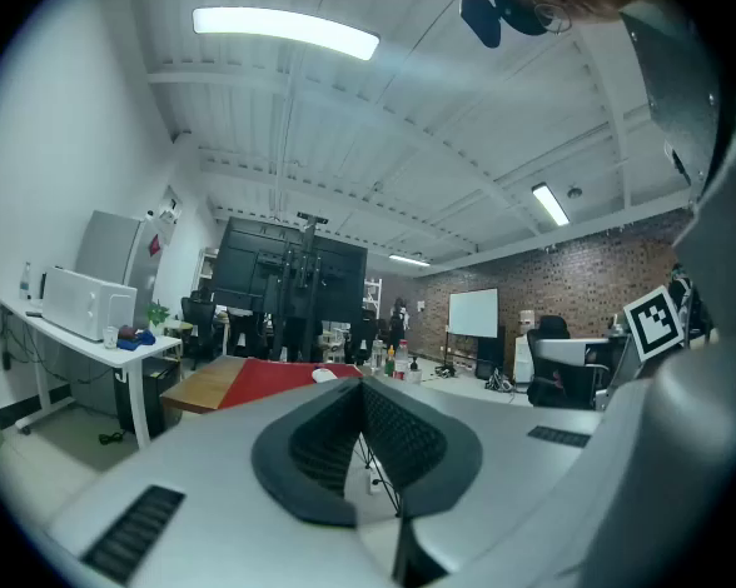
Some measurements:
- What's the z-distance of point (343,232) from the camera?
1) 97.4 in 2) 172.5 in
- 2
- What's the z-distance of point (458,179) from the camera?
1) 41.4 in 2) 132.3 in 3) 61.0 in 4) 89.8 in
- 4
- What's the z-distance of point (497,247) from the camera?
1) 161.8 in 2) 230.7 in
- 1
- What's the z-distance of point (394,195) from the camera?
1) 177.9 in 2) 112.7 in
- 2
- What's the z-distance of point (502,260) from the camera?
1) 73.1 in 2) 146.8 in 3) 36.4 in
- 2
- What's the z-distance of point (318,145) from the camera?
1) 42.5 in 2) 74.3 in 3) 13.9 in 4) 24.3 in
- 2
